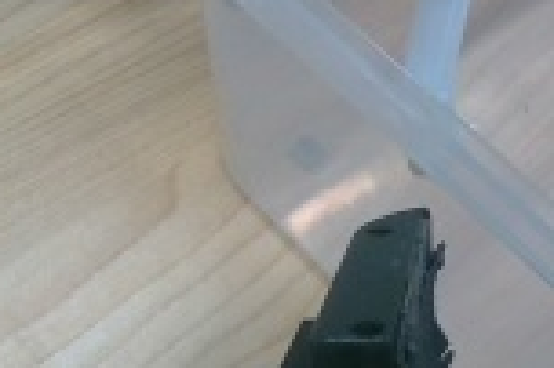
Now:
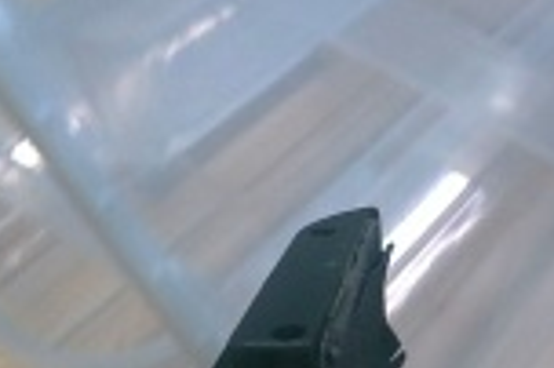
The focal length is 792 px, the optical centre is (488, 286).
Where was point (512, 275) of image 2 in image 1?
out of view
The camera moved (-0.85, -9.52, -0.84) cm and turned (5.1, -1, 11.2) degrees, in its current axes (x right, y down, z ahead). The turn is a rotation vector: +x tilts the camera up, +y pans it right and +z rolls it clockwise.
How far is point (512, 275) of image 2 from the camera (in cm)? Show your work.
Match in image 1: out of view, so can't triangulate
Depth ≈ 34.4 cm
